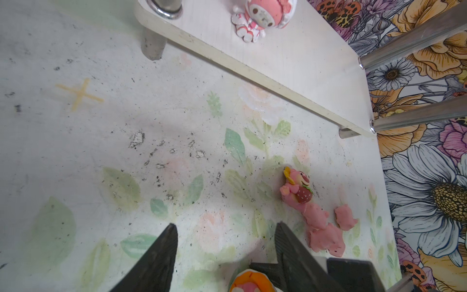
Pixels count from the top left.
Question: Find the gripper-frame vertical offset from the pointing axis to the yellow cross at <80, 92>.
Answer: Up: 5.7 cm

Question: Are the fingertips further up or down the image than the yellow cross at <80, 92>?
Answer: Down

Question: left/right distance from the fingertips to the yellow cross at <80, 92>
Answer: Left: 13.2 cm

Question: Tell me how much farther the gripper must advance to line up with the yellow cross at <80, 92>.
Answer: 9.2 cm

